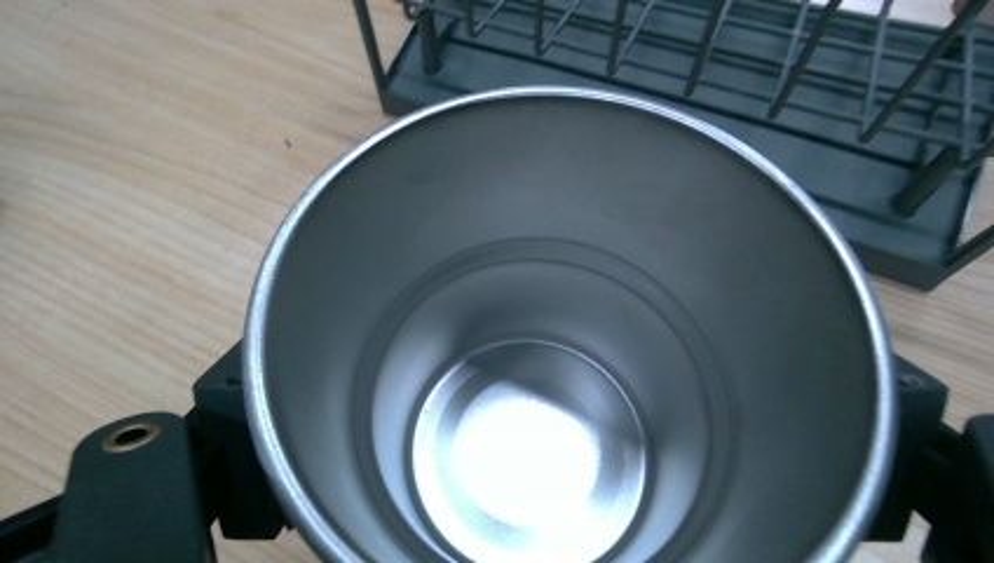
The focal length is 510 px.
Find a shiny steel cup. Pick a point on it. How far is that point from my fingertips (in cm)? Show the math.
Where the fingertips would meet: at (536, 310), depth ≈ 11.2 cm
Shiny steel cup: at (568, 355), depth ≈ 11.1 cm
Forward = object depth - fingertip depth = 11.1 - 11.2 = -0.1 cm
Right of the fingertips ≈ 0.7 cm
Down from the fingertips ≈ 1.0 cm
Total distance = sqrt(forward^2 + right^2 + down^2) = sqrt((-0.1)^2 + 0.7^2 + 1.0^2) = 1.2 cm
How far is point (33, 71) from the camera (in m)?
0.268
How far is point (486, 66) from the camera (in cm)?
22.0
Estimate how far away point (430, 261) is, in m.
0.088
